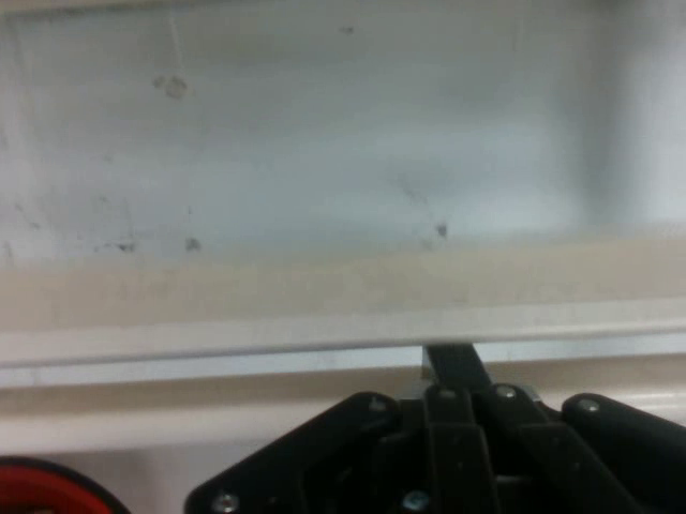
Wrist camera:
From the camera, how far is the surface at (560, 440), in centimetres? 11.1
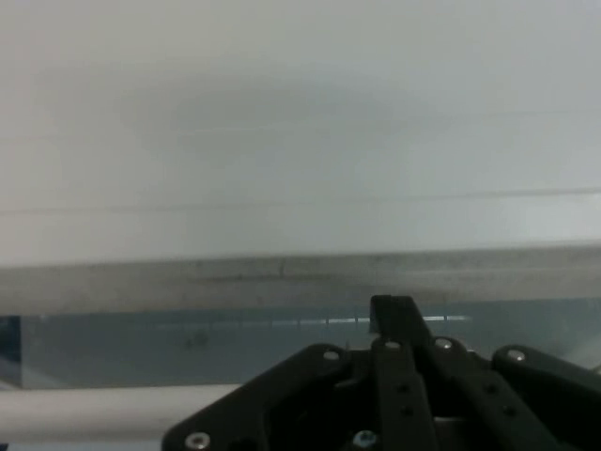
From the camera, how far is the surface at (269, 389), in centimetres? 11.8
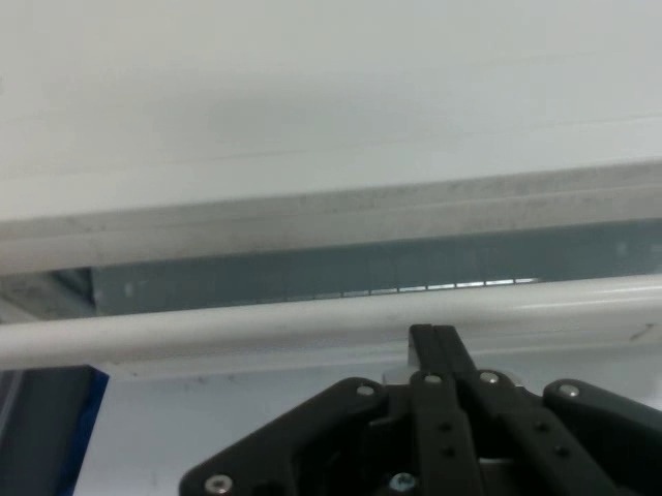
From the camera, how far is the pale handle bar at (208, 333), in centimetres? 25.0
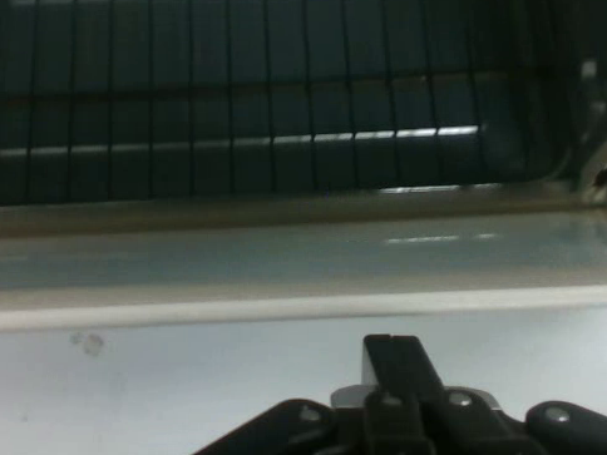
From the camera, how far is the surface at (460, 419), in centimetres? 13.0
